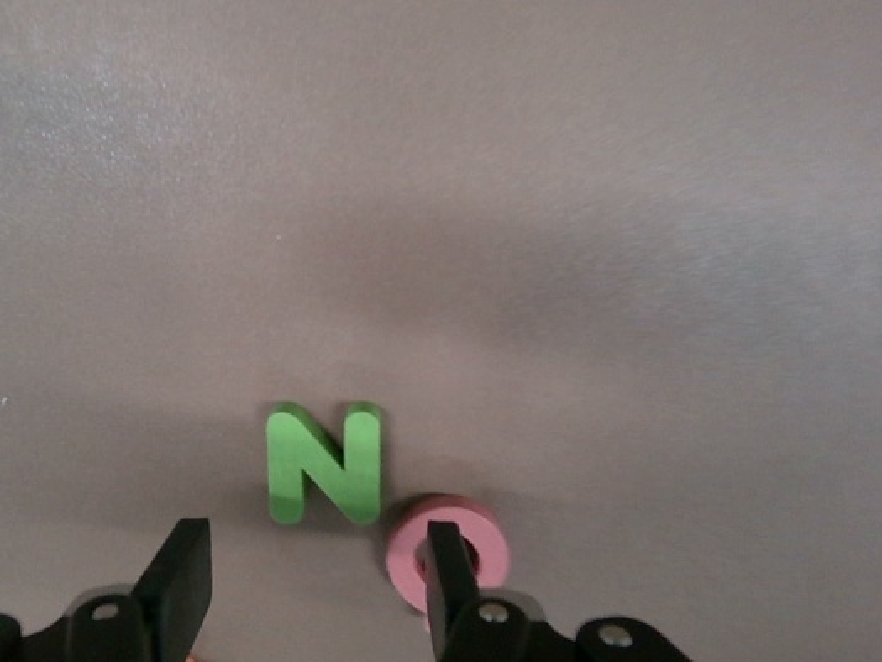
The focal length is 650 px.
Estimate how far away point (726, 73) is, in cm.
15.7
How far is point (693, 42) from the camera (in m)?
0.156
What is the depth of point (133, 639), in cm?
10.6
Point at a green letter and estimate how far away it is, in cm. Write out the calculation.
Pixel: (304, 452)
Edges: (269, 462), (380, 462)
Span in pixels = 380 - 269 = 111 px
Actual span ≈ 2.9 cm
Distance = focal length × actual span / span in pixels = 650 × 2.9 / 111 = 17.0 cm
